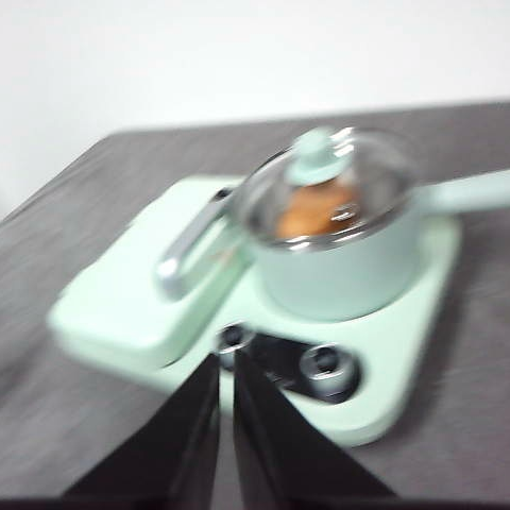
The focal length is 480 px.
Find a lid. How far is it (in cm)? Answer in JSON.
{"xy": [329, 190], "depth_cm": 39.1}
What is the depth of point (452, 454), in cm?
34.9
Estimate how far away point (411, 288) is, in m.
0.405
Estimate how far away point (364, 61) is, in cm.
74.0
